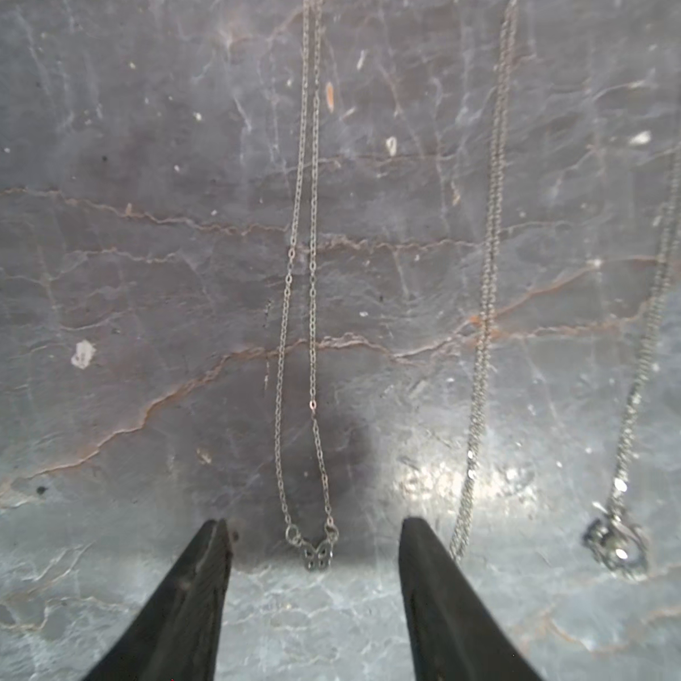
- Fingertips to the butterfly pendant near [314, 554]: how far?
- around 0.028 meters
